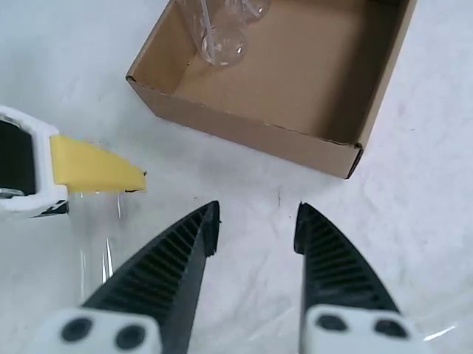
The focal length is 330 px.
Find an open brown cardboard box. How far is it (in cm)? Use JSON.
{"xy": [251, 133], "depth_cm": 22.2}
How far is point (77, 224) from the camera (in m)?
0.24
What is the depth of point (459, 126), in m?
0.24
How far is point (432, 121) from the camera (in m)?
0.24
